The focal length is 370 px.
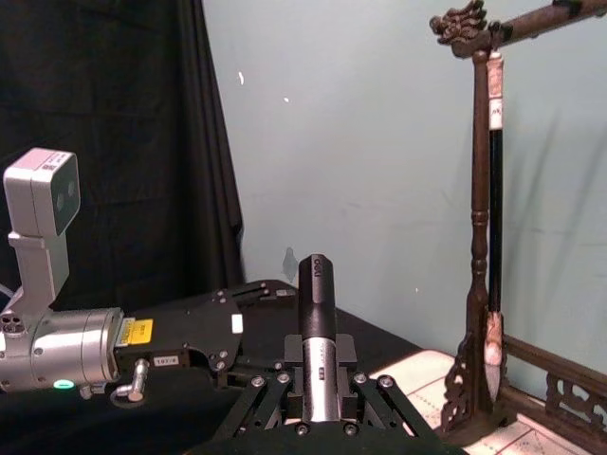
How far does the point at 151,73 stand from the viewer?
79.1 cm

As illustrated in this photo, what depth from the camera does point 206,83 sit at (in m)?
0.844

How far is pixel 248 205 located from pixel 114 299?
352 millimetres

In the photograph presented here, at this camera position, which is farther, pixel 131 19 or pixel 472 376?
pixel 131 19

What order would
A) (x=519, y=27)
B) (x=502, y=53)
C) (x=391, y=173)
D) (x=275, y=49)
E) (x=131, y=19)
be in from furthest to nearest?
1. (x=131, y=19)
2. (x=275, y=49)
3. (x=391, y=173)
4. (x=502, y=53)
5. (x=519, y=27)

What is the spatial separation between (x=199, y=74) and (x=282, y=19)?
274 mm

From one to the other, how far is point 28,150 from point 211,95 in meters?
0.377

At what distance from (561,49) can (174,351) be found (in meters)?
0.399

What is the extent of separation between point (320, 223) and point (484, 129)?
400 millimetres

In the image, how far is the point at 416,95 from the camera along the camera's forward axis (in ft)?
1.460

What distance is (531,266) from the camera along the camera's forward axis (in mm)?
364

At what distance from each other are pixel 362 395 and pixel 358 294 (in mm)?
461

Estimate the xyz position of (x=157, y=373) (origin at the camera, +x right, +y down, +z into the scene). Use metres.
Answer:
(-0.181, 0.185, 0.469)

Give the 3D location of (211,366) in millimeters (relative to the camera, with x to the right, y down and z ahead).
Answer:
(-65, 100, 267)

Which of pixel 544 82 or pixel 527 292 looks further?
pixel 527 292

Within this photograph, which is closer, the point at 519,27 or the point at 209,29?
the point at 519,27

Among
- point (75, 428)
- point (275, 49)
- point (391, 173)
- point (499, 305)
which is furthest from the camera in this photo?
point (275, 49)

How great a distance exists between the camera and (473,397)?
316 millimetres

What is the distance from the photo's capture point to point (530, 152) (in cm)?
34.7

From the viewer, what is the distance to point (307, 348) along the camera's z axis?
156mm

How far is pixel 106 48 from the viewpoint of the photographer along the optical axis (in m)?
0.736

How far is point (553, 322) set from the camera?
1.160 ft

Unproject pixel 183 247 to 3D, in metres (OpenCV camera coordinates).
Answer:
(-0.274, 0.047, 0.868)
